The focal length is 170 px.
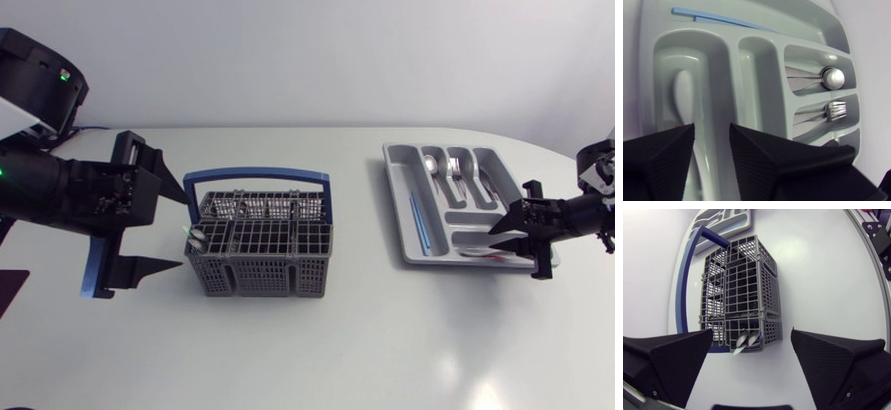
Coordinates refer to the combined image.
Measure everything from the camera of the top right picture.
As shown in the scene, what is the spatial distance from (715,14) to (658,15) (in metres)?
0.080

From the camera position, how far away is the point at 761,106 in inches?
6.71

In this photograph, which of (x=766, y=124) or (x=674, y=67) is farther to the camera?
(x=766, y=124)

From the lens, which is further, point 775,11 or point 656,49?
point 775,11

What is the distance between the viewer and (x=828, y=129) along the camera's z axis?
26.3cm

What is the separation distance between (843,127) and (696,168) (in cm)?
24.9

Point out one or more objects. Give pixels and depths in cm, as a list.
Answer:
- thin blue stick (707, 15): 15.2 cm
- pale spoon (682, 98): 12.7 cm

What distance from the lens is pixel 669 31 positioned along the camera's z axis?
0.326ft

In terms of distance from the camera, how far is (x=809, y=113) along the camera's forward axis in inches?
9.77

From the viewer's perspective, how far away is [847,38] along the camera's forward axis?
29.5cm

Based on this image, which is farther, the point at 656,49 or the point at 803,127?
the point at 803,127

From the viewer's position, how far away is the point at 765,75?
16.3 centimetres

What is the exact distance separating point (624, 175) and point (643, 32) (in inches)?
3.91

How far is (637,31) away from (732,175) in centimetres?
15.2

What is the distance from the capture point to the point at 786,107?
0.153 meters

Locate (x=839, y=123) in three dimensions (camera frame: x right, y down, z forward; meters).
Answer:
(0.158, 0.046, 0.287)

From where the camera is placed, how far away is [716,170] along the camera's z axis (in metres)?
0.142

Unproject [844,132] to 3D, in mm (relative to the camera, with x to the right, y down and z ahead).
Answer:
(154, 56, 260)
